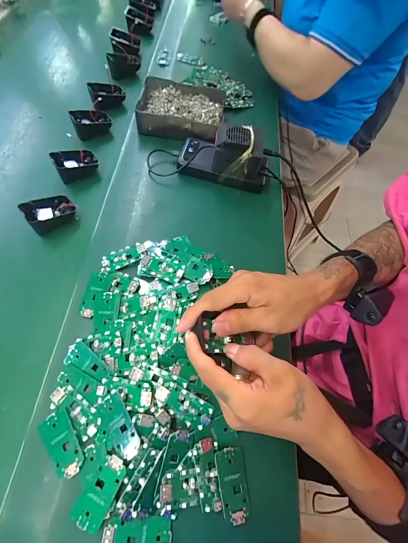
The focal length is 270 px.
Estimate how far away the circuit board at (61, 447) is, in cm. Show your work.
Edges: (49, 414), (75, 475)
Actual span ≈ 6.9 cm
Span in pixels = sqrt((75 - 49)^2 + (475 - 414)^2) = 66 px
Depth = focal length * actual span / span in pixels = 270 * 6.9 / 66 = 28.2 cm
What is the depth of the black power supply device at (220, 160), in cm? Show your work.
Edges: (177, 160), (267, 160)
Actual span ≈ 15.2 cm
Span in pixels = 267 - 177 = 90 px
Depth = focal length * actual span / span in pixels = 270 * 15.2 / 90 = 45.6 cm
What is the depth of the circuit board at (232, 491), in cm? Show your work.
Edges: (227, 447), (238, 526)
Actual span ≈ 8.4 cm
Span in pixels = sqrt((238 - 227)^2 + (526 - 447)^2) = 80 px
Depth = focal length * actual span / span in pixels = 270 * 8.4 / 80 = 28.4 cm
